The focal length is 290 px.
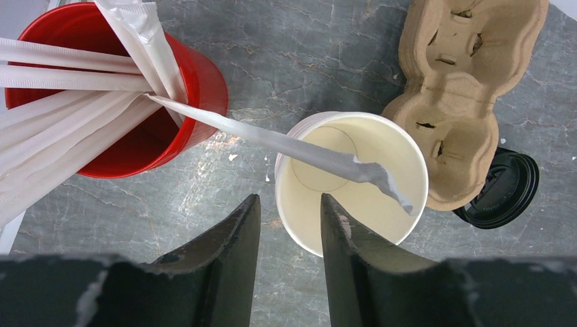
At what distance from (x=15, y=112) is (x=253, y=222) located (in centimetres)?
15.7

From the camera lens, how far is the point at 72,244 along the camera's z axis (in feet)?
1.152

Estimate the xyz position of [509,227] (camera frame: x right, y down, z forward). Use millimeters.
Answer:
(282, 81, 379)

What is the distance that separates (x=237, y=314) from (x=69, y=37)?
0.206 meters

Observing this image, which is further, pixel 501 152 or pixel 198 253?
pixel 501 152

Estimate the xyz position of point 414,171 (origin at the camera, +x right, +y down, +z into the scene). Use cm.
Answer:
(7.4, 0.4, 17.8)

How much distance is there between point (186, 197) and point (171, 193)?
0.017 meters

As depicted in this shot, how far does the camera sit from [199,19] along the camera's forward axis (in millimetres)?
307

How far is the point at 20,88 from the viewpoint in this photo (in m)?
0.170

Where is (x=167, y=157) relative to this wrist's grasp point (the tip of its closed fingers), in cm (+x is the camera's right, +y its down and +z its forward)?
(-8.0, -2.3, 4.1)

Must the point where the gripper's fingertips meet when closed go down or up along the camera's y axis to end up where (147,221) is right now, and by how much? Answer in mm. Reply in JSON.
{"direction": "down", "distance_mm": 50}

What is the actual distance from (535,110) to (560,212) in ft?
0.471

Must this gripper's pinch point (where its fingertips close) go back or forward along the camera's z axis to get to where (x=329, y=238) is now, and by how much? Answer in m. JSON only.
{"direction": "back", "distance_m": 0.044}

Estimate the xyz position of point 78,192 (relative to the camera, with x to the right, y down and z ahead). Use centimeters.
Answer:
(-24.9, 3.2, 33.8)

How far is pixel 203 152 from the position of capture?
0.337 m

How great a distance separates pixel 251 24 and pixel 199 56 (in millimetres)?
84

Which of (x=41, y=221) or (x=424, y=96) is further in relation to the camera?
(x=41, y=221)

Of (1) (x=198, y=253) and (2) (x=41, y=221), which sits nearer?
(1) (x=198, y=253)

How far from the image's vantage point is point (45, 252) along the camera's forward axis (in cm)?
35.1

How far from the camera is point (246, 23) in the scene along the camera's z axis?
12.24 inches

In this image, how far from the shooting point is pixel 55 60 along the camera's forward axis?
0.178 meters

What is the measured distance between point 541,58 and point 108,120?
443mm

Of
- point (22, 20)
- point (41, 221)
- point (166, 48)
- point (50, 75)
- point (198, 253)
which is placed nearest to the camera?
point (198, 253)

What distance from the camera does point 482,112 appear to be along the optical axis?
0.268 meters

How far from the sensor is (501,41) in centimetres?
26.6

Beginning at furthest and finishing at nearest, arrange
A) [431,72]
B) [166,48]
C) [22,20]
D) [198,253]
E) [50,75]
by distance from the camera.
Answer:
[22,20] > [431,72] > [50,75] > [166,48] > [198,253]

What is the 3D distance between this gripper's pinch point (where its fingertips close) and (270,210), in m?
0.214
